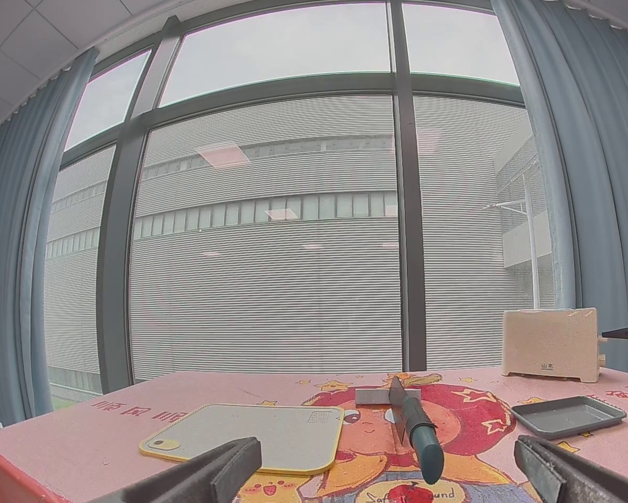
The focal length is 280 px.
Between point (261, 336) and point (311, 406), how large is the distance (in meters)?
0.679

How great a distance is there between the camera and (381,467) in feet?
0.754

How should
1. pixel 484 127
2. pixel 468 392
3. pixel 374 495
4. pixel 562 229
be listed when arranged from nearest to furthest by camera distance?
1. pixel 374 495
2. pixel 468 392
3. pixel 562 229
4. pixel 484 127

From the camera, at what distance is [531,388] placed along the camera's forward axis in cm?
38.7

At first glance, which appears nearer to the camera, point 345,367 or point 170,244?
point 345,367

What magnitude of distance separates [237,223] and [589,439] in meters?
1.284

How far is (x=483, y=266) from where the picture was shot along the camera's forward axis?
972 millimetres

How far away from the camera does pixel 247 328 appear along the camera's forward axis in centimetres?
111.7

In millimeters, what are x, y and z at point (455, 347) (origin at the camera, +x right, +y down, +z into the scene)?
(541, 364, 930)

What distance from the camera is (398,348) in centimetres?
97.2

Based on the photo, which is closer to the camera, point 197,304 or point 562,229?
point 562,229

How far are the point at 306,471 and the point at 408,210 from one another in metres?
0.962

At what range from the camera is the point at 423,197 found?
108.1cm

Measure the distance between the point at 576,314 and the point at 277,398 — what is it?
65.7 centimetres

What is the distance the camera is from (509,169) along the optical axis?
1026 mm

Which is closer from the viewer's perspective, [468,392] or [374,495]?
[374,495]

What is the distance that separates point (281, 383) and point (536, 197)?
4.077 feet

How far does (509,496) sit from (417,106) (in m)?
1.403

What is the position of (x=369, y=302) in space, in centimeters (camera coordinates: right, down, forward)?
(21.1, 19.2, 103.1)

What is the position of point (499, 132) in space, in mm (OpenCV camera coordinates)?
(818, -596, 1074)

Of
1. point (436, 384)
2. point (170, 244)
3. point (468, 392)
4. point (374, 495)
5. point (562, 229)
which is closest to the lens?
point (374, 495)

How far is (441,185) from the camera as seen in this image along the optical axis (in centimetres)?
107.7

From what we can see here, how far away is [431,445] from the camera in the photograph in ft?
0.558
